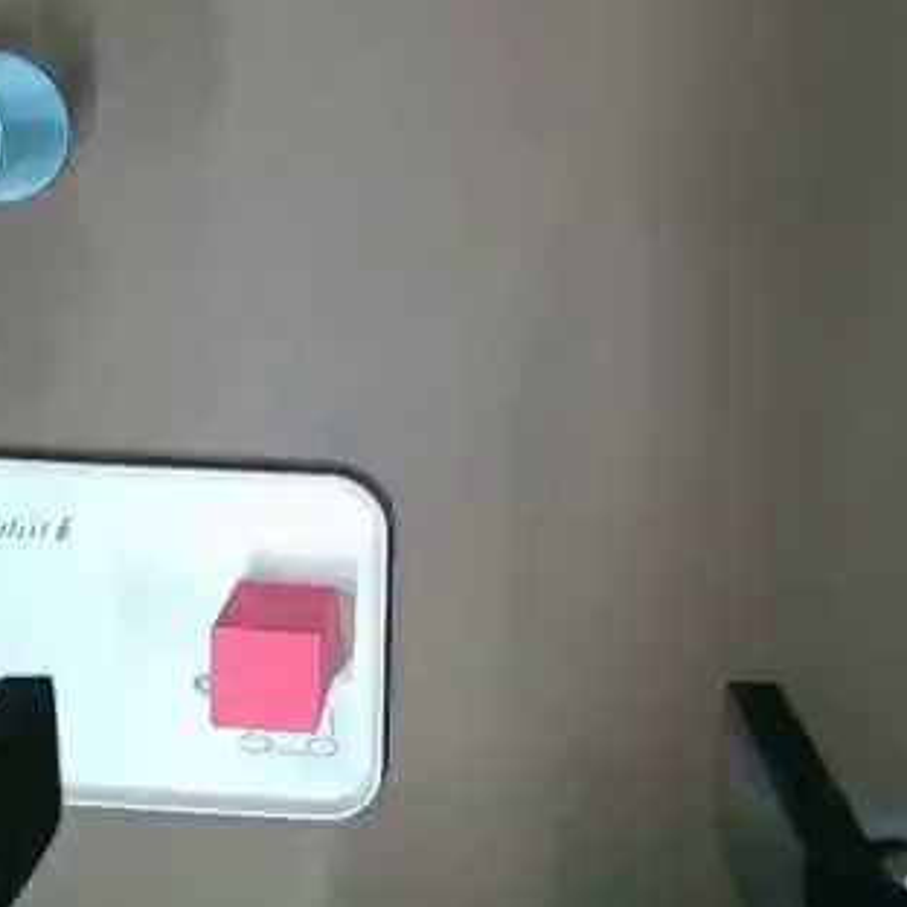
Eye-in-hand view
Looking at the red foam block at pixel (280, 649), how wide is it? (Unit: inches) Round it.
3 in.
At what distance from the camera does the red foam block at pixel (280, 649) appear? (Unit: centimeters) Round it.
61 cm.
